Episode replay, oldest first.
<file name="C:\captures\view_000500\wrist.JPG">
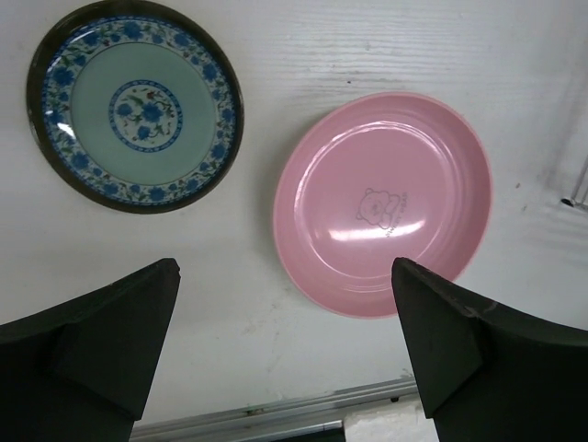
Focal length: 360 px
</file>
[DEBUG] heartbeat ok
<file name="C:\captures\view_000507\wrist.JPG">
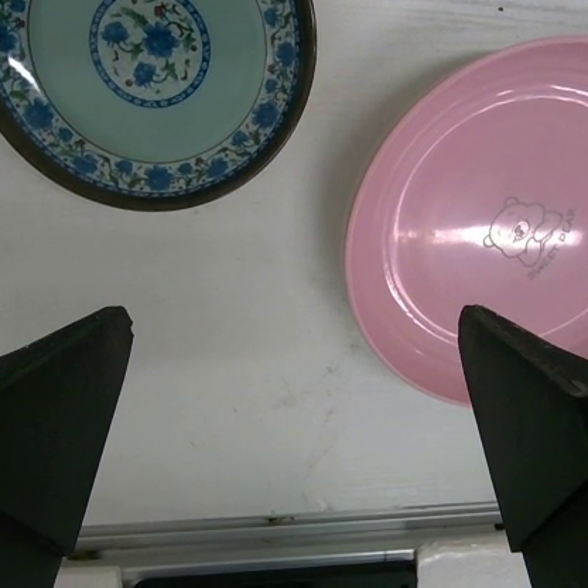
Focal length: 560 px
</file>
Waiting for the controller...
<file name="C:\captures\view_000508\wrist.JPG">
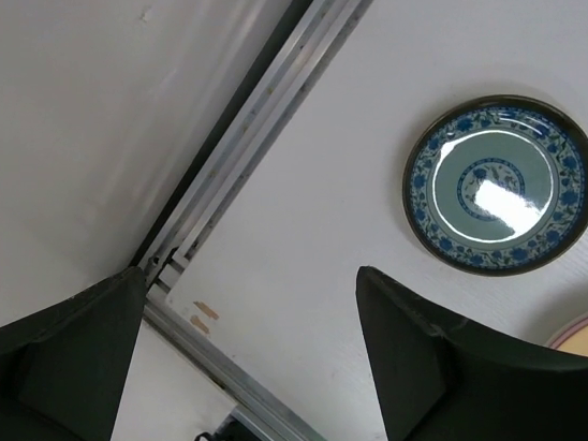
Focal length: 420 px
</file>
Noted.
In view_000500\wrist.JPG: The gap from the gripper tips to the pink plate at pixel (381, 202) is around 20.4 cm.
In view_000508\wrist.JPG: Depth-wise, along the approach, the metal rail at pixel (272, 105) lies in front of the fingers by 27.7 cm.
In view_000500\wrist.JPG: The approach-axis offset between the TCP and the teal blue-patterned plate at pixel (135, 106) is 16.1 cm.
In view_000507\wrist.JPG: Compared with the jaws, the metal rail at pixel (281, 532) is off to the left.
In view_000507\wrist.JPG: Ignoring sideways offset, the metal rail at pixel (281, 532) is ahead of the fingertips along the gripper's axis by 0.8 cm.
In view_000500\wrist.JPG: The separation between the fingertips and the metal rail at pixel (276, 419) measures 30.0 cm.
